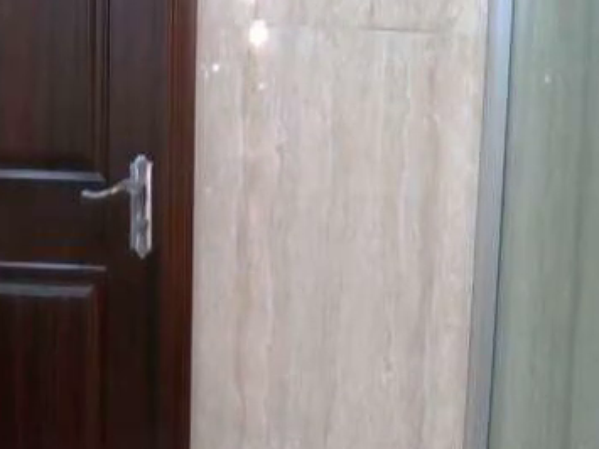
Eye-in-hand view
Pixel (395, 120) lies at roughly 1008 mm from the camera.
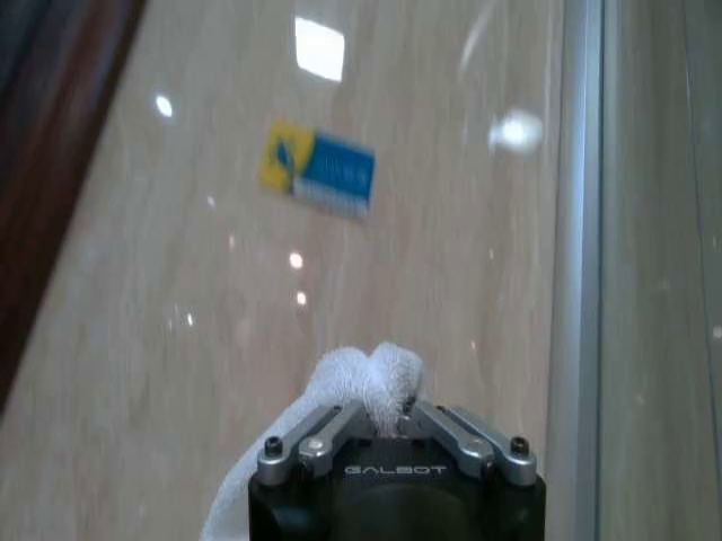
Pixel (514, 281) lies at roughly 433 mm from the camera.
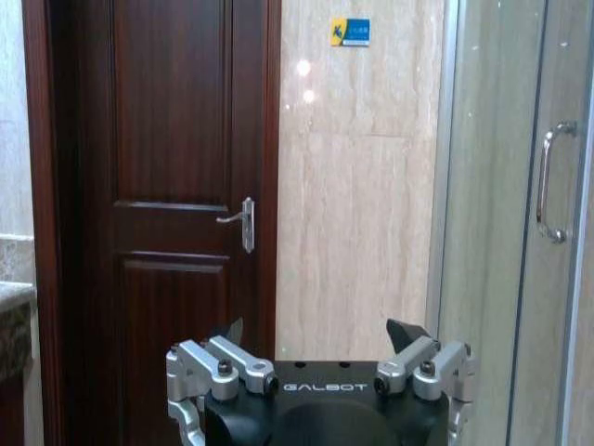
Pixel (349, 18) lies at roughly 943 mm from the camera.
